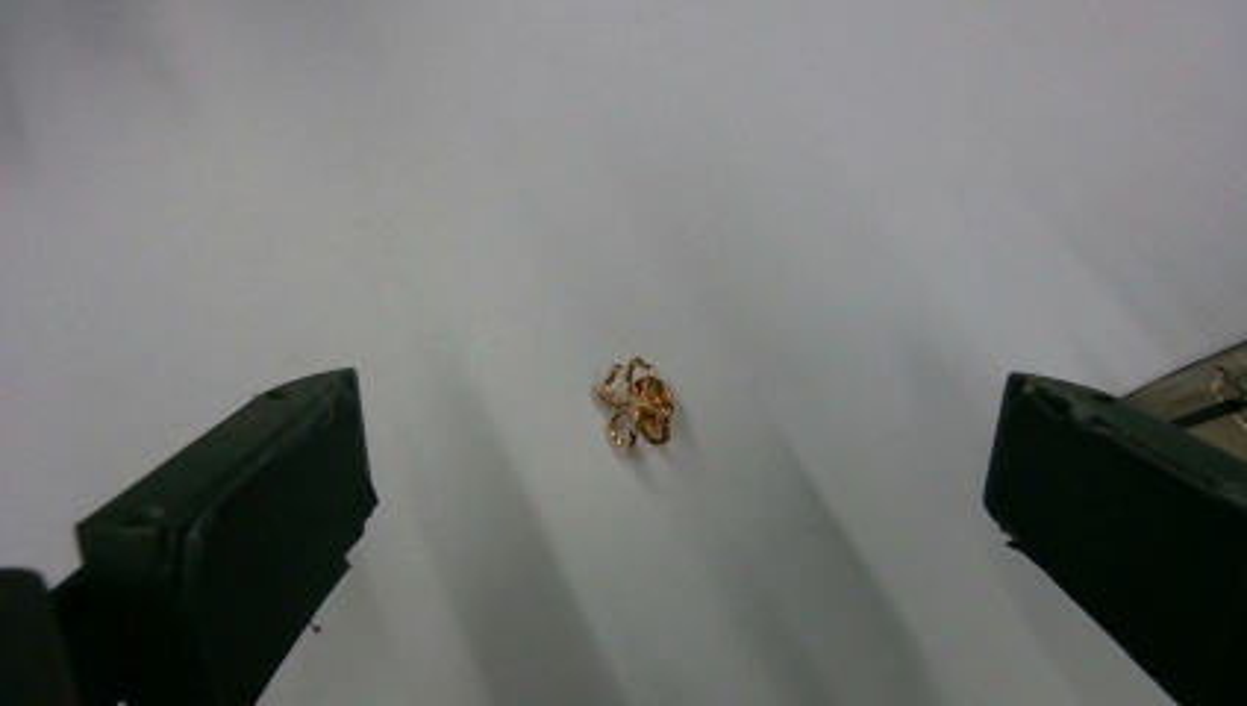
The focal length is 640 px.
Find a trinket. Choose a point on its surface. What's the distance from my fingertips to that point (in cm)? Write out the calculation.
Where the fingertips would meet: at (673, 389), depth ≈ 11.2 cm
Trinket: at (633, 404), depth ≈ 12.9 cm
Forward = object depth - fingertip depth = 12.9 - 11.2 = 1.7 cm
Right of the fingertips ≈ -0.7 cm
Down from the fingertips ≈ 0.4 cm
Total distance = √(forward² + right² + down²) = √(1.7² + (-0.7)² + 0.4²) = 1.9 cm
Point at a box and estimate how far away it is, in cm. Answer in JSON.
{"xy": [1198, 389], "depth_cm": 10.6}
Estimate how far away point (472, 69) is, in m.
0.164
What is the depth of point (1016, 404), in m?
0.082
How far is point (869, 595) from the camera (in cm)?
11.7
